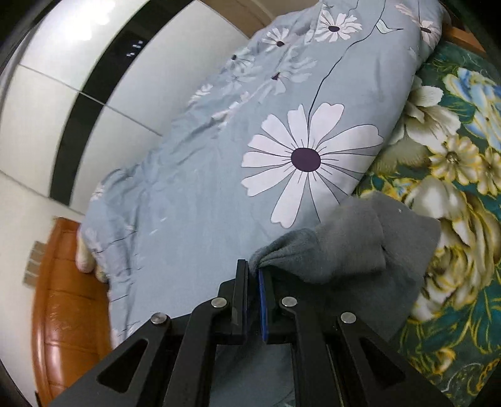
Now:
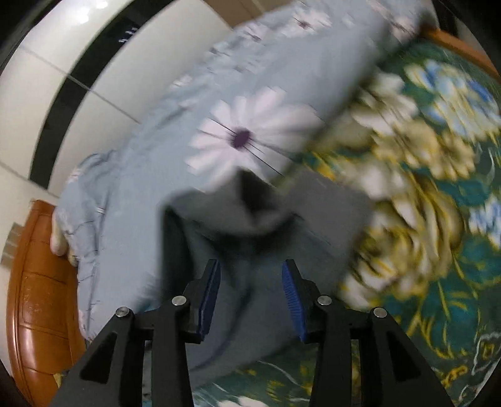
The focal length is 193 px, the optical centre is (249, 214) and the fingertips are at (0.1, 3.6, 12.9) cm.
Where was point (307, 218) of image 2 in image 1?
[391, 246]
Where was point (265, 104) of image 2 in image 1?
[325, 120]
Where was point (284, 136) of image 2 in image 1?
[351, 157]
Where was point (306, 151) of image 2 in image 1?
[370, 171]
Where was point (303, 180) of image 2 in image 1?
[381, 206]
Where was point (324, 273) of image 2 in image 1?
[402, 295]
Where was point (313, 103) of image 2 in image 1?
[373, 121]
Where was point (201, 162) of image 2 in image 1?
[257, 181]
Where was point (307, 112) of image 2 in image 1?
[370, 130]
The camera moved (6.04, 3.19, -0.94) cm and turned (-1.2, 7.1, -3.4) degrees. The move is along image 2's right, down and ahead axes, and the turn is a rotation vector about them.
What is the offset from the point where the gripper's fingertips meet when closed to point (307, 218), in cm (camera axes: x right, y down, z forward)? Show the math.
Match in image 1: (391, 246)
Lens distortion: too large to triangulate
Estimated depth ≈ 18.8 cm
Right of the camera ≈ 5.9 cm
Down from the camera ≈ 0.4 cm
Offset = (right, down, depth) - fingertips = (5.9, 0.4, 18.8) - (0.1, 3.6, 12.9) = (5.8, -3.2, 5.9) cm
Would the fingertips close on that exact spot? no
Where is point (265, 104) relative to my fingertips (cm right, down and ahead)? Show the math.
Match in image 1: (325, 120)
Lens distortion: too large to triangulate
Estimated depth ≈ 24.8 cm
Right of the camera ≈ 2.4 cm
Down from the camera ≈ -16.1 cm
Offset = (right, down, depth) - fingertips = (2.4, -16.1, 24.8) - (0.1, 3.6, 12.9) = (2.3, -19.7, 11.9) cm
Would the fingertips close on that exact spot? no
